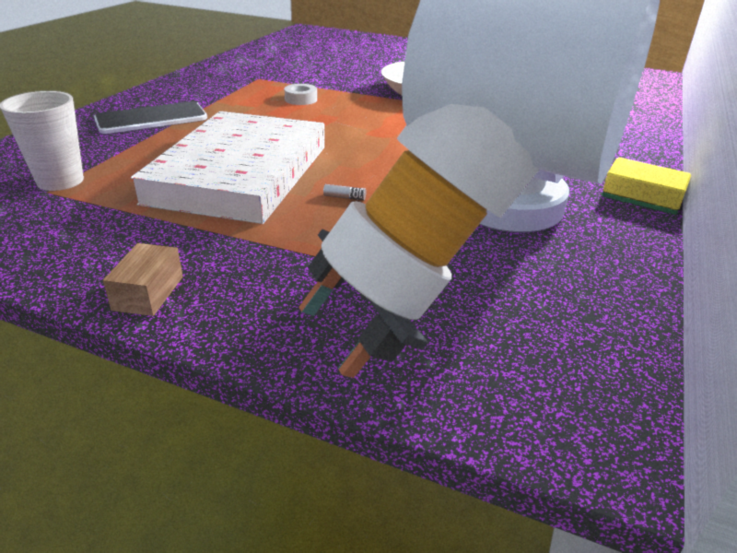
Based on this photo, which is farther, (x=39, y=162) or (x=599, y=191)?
(x=599, y=191)

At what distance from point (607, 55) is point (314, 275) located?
0.21m

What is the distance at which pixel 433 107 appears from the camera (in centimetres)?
31.2

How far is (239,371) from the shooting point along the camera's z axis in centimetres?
47.2

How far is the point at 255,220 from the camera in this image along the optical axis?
666 millimetres

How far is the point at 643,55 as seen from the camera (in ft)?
1.04

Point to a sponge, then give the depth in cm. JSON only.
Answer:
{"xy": [646, 185], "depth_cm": 70.7}

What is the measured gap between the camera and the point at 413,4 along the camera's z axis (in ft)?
13.77

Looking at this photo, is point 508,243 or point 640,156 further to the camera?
point 640,156

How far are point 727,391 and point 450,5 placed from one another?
275 millimetres

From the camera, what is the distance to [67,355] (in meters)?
1.78

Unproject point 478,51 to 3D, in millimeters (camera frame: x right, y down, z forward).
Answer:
(53, -109, 288)

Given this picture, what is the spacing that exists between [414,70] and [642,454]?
0.30 meters

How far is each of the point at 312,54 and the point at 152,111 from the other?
450 millimetres

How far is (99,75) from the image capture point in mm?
4068

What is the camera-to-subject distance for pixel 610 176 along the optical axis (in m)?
0.72

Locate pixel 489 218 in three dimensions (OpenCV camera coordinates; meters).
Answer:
(0.134, -0.064, 0.659)

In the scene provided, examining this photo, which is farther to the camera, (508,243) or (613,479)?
(508,243)
